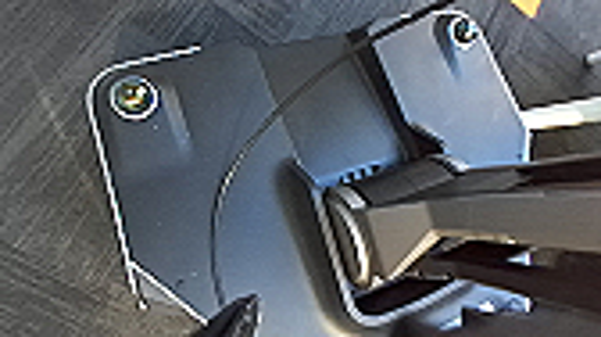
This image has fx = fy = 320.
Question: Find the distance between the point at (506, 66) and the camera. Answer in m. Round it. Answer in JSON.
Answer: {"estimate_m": 1.02}

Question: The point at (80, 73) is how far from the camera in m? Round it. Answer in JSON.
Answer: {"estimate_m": 0.63}

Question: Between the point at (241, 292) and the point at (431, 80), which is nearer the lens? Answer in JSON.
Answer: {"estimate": "point at (241, 292)"}

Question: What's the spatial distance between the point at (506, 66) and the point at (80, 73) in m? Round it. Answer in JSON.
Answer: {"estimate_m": 1.17}

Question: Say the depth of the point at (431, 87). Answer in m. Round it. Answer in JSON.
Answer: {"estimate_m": 0.52}

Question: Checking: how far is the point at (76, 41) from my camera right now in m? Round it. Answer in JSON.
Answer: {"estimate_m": 0.64}

